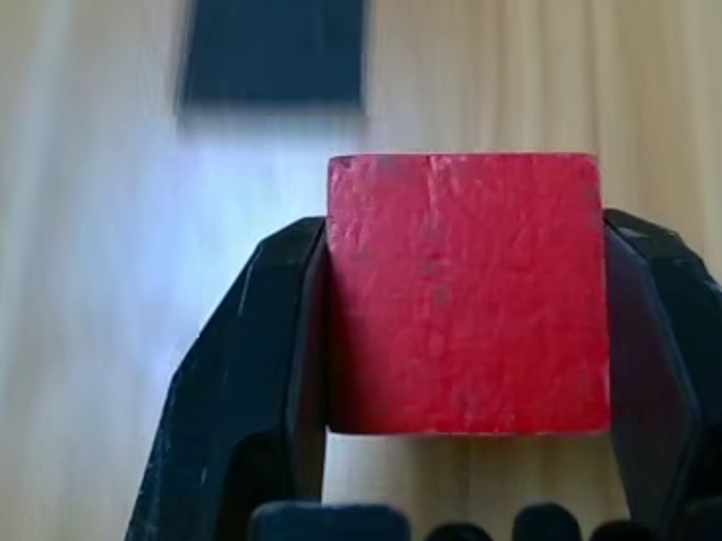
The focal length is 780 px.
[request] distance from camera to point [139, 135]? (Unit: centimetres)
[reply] Looks like 18.8 cm.
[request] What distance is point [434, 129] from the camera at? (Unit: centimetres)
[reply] 18.3 cm.
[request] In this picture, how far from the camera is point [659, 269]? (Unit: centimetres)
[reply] 10.0 cm, roughly.
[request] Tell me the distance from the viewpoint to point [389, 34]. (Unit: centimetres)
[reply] It's 19.0 cm away.
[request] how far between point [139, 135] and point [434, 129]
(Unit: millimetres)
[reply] Around 72 mm.
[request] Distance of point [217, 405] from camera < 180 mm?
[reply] Yes.
